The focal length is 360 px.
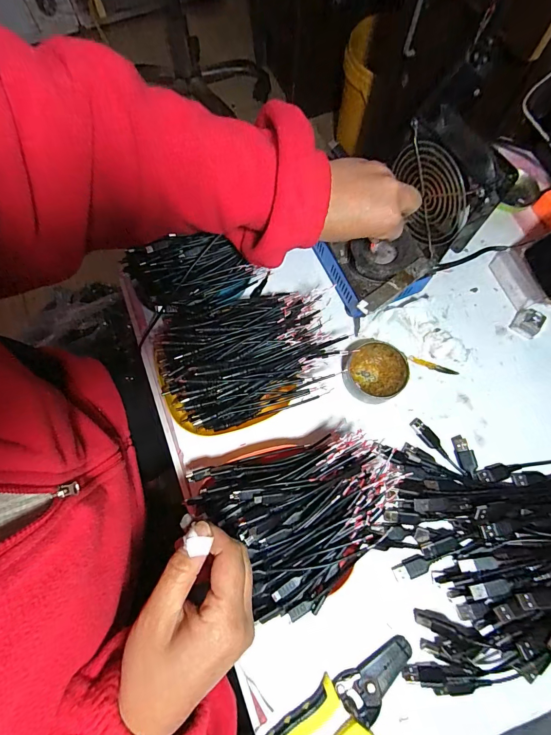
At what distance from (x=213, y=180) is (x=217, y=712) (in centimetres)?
39.4

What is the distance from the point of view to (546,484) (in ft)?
1.197

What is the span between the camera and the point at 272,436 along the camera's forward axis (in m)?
0.382

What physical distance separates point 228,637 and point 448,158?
1.484 feet

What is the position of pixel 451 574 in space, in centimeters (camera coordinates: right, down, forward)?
(16.3, 19.3, 33.2)

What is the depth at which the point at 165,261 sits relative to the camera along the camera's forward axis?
1.297ft

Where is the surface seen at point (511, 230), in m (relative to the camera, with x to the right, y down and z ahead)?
(0.304, -0.175, 0.488)

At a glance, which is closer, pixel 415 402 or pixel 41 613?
pixel 41 613

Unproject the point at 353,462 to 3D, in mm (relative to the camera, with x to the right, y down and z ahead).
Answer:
(69, 87, 324)

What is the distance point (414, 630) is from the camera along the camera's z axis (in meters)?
0.325

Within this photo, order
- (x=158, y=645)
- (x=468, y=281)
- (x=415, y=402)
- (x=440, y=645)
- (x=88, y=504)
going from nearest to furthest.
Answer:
(x=158, y=645), (x=88, y=504), (x=440, y=645), (x=415, y=402), (x=468, y=281)

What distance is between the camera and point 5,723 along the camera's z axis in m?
0.165

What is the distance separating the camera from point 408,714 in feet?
0.988

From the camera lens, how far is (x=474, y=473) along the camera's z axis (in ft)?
1.205

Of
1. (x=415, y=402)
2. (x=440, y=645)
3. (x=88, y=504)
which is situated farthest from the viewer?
(x=415, y=402)

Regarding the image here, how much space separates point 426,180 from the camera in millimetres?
416

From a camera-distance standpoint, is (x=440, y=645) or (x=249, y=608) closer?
(x=249, y=608)

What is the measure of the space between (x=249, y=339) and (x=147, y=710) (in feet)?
0.935

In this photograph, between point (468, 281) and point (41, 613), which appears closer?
point (41, 613)

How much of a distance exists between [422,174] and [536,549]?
1.300 feet

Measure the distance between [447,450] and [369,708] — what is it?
0.242 metres

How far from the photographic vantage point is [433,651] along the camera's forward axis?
31.2cm

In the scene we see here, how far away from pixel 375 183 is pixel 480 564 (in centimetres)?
35.1
